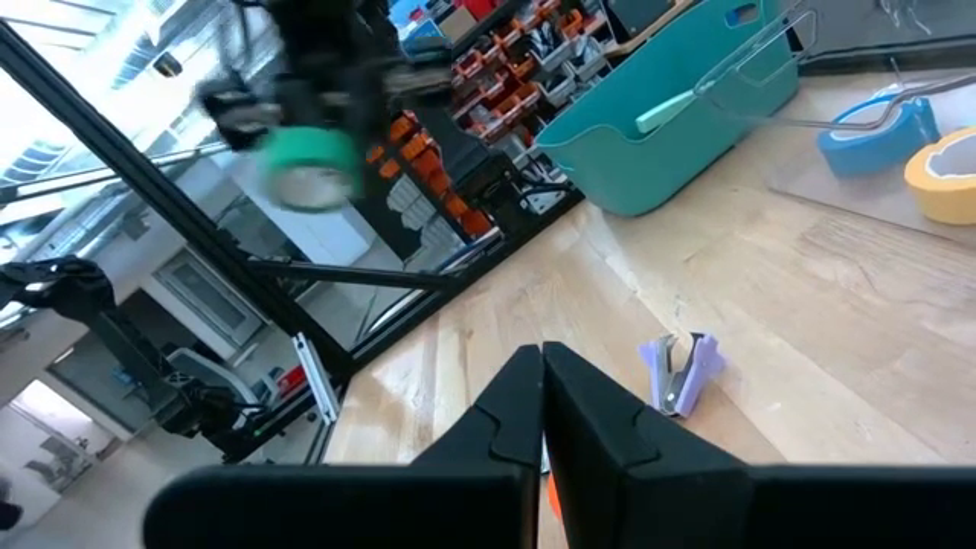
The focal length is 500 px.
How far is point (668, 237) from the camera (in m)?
0.477
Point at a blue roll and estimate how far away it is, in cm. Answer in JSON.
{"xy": [862, 154], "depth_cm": 36.0}
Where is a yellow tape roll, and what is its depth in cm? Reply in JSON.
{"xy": [940, 170], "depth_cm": 28.0}
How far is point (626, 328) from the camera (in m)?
0.410
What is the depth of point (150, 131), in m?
3.876
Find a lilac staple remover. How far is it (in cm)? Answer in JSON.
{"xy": [676, 386], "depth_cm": 30.4}
